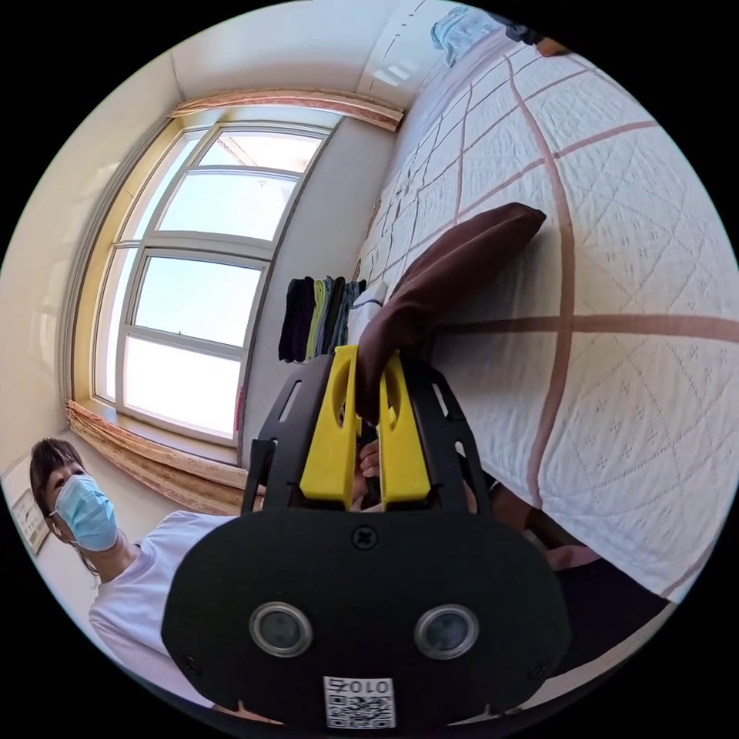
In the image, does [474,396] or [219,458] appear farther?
[219,458]

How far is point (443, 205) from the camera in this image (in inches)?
12.97

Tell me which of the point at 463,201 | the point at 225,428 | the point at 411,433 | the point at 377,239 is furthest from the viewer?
the point at 225,428

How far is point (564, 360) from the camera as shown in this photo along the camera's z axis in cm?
11.9

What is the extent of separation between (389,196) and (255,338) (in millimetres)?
1069

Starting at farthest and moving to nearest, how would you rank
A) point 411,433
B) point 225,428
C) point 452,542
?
1. point 225,428
2. point 411,433
3. point 452,542

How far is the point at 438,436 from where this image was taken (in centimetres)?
7.5

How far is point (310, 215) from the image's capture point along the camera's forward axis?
112.5 cm

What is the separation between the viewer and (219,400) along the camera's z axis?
137.1cm

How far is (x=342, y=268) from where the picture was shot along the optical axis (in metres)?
1.204

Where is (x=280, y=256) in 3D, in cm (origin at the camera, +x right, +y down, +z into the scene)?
(-55.0, -73.3, 114.3)

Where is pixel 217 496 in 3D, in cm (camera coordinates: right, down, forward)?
(-94.7, 74.5, 101.7)

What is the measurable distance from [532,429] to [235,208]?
1.975 m

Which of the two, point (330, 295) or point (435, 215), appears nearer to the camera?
point (435, 215)

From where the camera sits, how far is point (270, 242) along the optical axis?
1230 millimetres

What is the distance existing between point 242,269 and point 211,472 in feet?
4.449

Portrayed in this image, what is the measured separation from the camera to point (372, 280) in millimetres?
759

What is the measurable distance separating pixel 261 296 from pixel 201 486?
1246mm

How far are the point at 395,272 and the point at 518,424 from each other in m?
0.488

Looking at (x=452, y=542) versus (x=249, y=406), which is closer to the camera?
(x=452, y=542)

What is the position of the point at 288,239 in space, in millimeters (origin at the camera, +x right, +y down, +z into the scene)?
(-510, -848, 1133)

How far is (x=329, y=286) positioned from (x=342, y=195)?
0.870 meters

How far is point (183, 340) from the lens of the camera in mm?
1231
